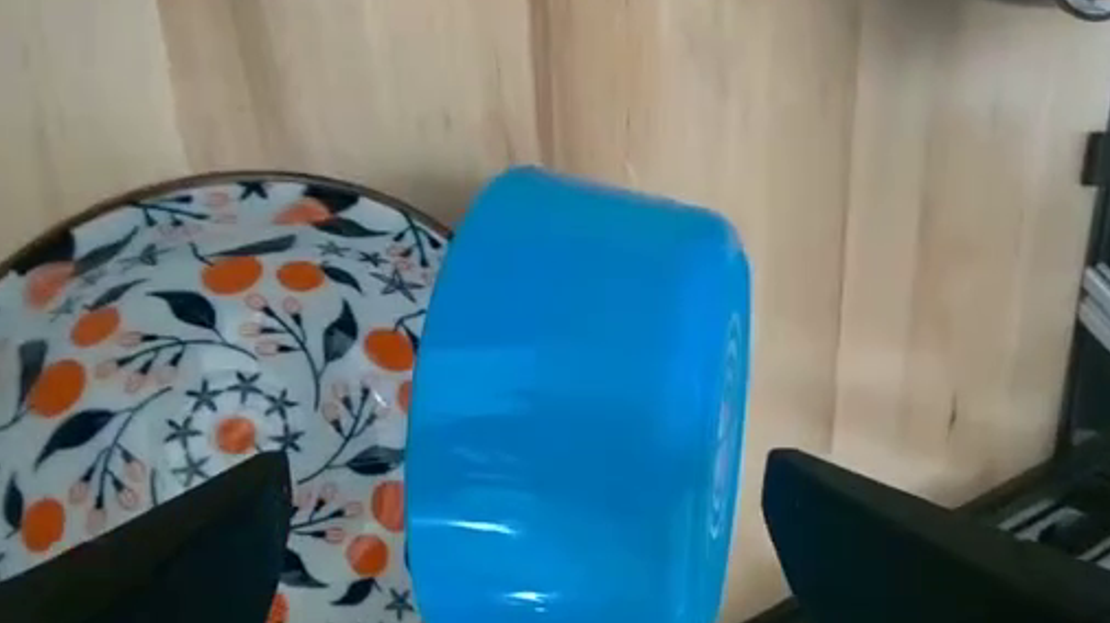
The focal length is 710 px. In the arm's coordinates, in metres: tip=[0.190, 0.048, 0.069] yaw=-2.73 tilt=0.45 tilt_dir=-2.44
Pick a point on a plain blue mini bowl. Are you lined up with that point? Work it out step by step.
Plain blue mini bowl: pixel (575, 437)
Where the gripper would land: (521, 478)
Error right in the image ~ 0.008 m
Error up in the image ~ 0.006 m
Image right, in the arm's axes = (cos(yaw), sin(yaw)) = (cos(-2.73), sin(-2.73)) = (-0.916, -0.400)
Image up, in the arm's axes = (-sin(yaw), cos(yaw)) = (0.400, -0.916)
Move = error right * image right + error up * image up = 0.008 * (-0.916, -0.400) + 0.006 * (0.400, -0.916) = (-0.005, -0.009) m
Target = tip + move = (0.190, 0.048) + (-0.005, -0.009) = (0.185, 0.039) m
Length of the move = sqrt((-0.005)**2 + (-0.009)**2) = 0.010 m
Lined up (within 0.02 m)? 0.010 < 0.02, so yes
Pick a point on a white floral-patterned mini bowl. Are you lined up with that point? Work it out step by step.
White floral-patterned mini bowl: pixel (185, 338)
Where the gripper would land: (521, 478)
Error right in the image ~ -0.045 m
Error up in the image ~ 0.014 m
Image right, in the arm's axes = (cos(yaw), sin(yaw)) = (cos(-2.73), sin(-2.73)) = (-0.916, -0.400)
Image up, in the arm's axes = (-sin(yaw), cos(yaw)) = (0.400, -0.916)
Move = error right * image right + error up * image up = -0.045 * (-0.916, -0.400) + 0.014 * (0.400, -0.916) = (0.047, 0.005) m
Target = tip + move = (0.190, 0.048) + (0.047, 0.005) = (0.237, 0.053) m
Length of the move = sqrt(0.047**2 + 0.005**2) = 0.047 m
Lined up (within 0.02 m)? 0.047 >= 0.02, so no
